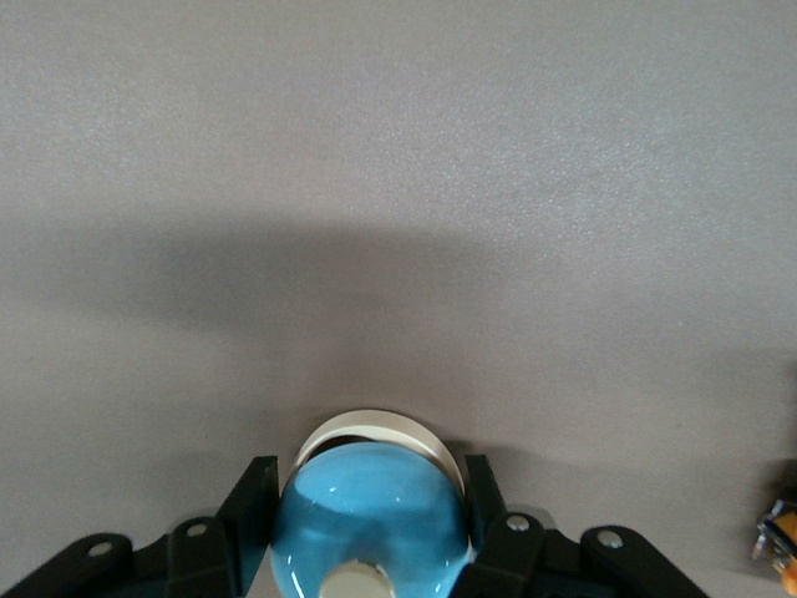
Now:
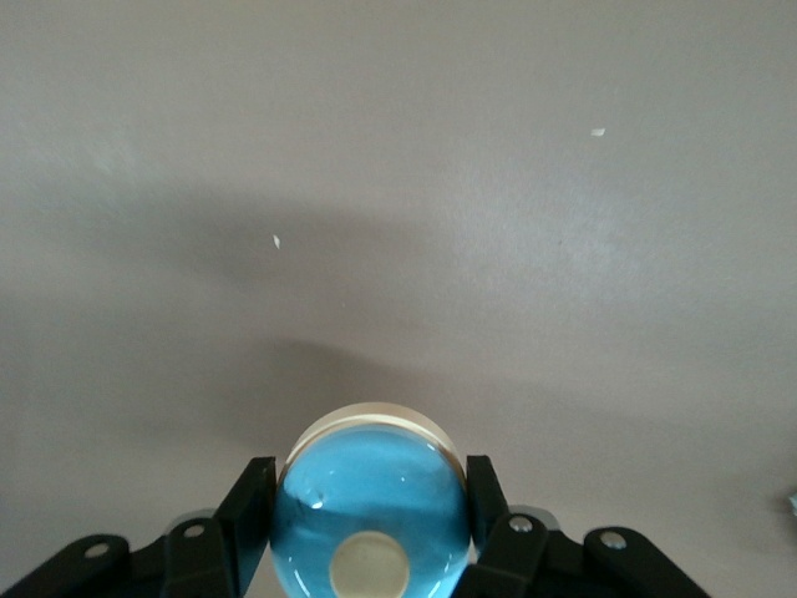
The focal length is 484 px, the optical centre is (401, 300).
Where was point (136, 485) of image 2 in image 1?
out of view
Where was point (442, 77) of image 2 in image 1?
out of view
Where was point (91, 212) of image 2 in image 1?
out of view
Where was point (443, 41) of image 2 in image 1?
out of view
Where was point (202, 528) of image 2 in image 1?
on the gripper
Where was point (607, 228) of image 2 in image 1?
out of view
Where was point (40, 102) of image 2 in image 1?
out of view
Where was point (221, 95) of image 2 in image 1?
out of view
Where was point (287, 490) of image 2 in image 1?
moved
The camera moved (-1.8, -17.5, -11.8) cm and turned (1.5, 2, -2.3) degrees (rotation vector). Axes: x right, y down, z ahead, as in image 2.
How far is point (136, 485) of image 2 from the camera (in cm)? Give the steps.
Match in image 1: out of view, so can't triangulate
Estimated depth ≈ 26.0 cm
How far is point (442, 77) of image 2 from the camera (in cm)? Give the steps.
Match in image 1: out of view, so can't triangulate
Estimated depth ≈ 23.0 cm
